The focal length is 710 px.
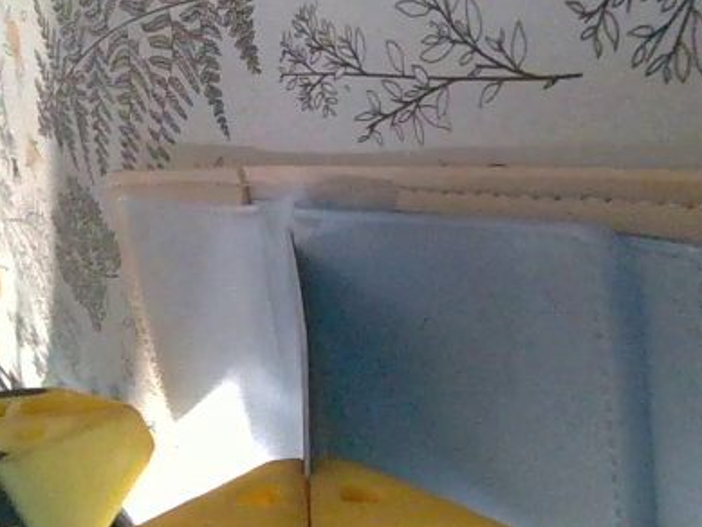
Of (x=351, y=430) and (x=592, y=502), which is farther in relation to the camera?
(x=351, y=430)

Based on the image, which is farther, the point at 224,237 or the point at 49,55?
the point at 49,55

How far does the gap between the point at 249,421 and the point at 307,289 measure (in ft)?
0.162

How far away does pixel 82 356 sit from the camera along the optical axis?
282mm

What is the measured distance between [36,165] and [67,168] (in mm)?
37

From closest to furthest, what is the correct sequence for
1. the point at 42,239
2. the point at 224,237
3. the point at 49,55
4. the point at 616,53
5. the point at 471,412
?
the point at 616,53 < the point at 471,412 < the point at 224,237 < the point at 49,55 < the point at 42,239

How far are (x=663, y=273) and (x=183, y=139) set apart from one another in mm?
115

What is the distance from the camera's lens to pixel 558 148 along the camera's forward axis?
0.283ft

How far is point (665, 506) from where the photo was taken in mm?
88

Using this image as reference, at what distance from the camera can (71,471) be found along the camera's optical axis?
0.551 ft

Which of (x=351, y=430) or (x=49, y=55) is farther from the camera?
(x=49, y=55)

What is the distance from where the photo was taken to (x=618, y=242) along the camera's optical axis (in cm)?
8.2

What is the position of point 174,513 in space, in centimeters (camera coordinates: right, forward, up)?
(-1.9, 7.6, -2.7)

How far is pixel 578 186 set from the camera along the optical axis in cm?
8.6

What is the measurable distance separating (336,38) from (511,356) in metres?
0.056

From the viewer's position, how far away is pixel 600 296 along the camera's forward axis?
0.280 feet

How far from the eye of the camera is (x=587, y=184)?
84 mm

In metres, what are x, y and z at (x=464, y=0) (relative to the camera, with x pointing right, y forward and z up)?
(0.015, 0.091, 0.034)

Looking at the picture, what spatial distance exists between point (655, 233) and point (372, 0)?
0.052m

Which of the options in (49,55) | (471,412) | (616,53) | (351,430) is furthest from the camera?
(49,55)

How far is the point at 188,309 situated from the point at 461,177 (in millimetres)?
102

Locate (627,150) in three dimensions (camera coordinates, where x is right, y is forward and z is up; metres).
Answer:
(0.030, 0.080, 0.013)

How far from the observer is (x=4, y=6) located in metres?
0.250
